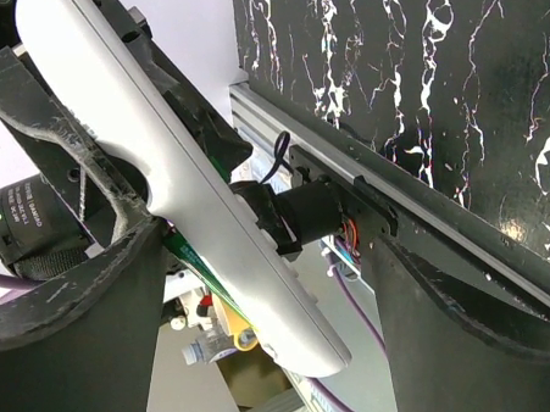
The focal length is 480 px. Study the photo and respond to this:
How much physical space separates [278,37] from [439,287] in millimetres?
502

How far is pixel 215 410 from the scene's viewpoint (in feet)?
7.948

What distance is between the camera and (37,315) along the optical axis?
84 millimetres

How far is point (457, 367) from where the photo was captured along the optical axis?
7.6 centimetres

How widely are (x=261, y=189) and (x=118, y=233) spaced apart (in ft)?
1.094

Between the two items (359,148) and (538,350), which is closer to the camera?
(538,350)

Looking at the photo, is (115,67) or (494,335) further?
(115,67)

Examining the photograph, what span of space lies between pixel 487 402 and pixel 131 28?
18.1 centimetres

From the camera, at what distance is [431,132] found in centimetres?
37.2

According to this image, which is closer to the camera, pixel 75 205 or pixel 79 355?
pixel 79 355

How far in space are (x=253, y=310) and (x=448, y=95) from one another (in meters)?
0.264

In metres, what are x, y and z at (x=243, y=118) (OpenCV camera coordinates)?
(-0.048, -0.134, 0.730)

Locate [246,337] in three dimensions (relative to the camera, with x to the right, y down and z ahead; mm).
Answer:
(-50, 233, 866)

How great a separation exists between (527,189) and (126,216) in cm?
26.7

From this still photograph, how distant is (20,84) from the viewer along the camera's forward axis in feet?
0.607

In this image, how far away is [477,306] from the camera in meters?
0.087

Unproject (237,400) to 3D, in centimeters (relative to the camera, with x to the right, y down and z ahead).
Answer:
(-20.6, 106.3, 266.5)

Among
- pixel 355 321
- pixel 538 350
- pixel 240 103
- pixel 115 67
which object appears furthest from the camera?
pixel 240 103

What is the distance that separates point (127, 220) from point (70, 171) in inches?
2.62

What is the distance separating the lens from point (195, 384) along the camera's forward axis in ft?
8.261

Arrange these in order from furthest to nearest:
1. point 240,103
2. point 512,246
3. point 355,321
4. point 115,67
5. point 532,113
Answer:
point 240,103, point 355,321, point 512,246, point 532,113, point 115,67

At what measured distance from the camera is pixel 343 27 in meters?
0.430

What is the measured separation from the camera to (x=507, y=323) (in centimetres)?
7.7
